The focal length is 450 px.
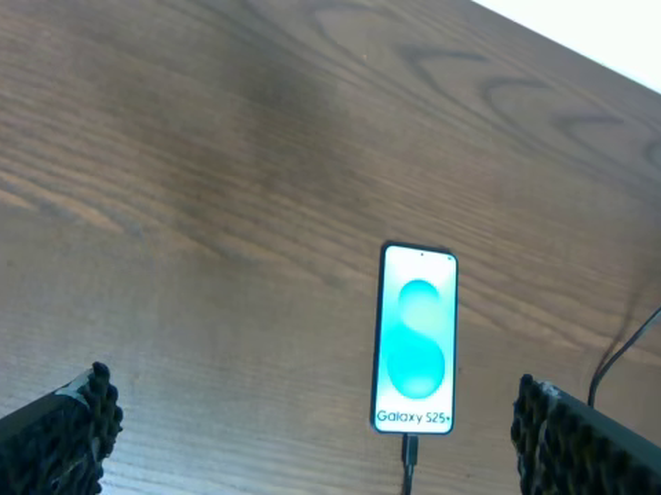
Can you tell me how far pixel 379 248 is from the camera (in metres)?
0.399

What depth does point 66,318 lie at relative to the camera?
0.304 m

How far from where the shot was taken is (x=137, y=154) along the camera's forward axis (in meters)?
0.341

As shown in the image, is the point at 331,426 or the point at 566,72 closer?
the point at 331,426

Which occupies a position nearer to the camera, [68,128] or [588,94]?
[68,128]

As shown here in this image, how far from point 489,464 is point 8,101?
1.599ft

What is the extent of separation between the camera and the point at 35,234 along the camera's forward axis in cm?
30.6

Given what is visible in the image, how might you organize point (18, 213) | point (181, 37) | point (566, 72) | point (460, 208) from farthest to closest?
point (566, 72)
point (460, 208)
point (181, 37)
point (18, 213)

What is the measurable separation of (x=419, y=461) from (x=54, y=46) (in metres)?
0.442

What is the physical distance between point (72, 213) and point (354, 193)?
226 mm

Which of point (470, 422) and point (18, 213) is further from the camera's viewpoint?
point (470, 422)

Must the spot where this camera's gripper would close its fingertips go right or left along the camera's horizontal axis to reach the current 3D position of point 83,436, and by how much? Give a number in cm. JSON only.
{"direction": "left", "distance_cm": 4.6}

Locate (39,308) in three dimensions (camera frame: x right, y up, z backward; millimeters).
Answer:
(-200, -42, -300)

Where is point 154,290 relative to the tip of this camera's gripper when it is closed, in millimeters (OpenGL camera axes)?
(-127, 2, -233)

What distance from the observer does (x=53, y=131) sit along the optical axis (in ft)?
1.057

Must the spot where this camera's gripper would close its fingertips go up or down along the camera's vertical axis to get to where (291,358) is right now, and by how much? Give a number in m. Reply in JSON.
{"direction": "down", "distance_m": 0.054}

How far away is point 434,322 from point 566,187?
23.4 cm

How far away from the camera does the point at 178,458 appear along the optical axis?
313 millimetres

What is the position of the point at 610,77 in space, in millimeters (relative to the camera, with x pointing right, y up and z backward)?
(345, 210, -556)

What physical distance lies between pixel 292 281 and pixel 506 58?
352mm

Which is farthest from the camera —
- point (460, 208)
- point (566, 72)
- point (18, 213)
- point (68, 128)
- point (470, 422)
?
point (566, 72)

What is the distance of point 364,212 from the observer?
0.401 m

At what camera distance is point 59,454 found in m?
0.081

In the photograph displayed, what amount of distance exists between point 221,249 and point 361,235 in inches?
4.82

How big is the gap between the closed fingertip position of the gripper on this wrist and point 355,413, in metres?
0.290

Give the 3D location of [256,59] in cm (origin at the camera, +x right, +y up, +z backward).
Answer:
(-6.5, 16.5, -39.1)

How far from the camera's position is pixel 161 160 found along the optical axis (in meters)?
0.347
